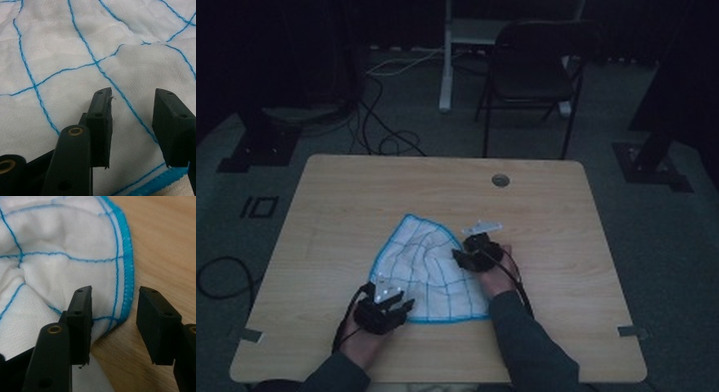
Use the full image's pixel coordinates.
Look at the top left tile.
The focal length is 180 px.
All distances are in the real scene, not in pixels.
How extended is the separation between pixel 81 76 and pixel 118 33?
0.052 m

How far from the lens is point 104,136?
7.2cm

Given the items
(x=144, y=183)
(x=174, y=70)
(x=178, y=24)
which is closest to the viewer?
(x=144, y=183)

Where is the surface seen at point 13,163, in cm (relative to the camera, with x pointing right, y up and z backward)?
(-2.8, -2.2, -6.2)

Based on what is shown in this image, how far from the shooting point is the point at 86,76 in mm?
129

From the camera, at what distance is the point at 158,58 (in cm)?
13.3

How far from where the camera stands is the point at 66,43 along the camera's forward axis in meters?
0.144

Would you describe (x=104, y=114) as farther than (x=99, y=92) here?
No

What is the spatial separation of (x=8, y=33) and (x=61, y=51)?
49 mm

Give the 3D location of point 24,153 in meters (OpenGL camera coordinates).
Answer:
(-0.041, -0.031, -0.105)

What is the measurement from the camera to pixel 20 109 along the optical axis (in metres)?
0.119

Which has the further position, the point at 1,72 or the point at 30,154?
the point at 1,72

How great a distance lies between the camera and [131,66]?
0.131 meters

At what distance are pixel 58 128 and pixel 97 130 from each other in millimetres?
46

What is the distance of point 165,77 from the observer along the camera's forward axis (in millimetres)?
125

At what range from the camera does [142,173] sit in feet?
0.316

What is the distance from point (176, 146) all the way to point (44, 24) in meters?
0.141

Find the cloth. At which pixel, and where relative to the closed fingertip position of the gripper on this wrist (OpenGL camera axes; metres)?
(115, 61), offset (-0.008, 0.030, -0.024)
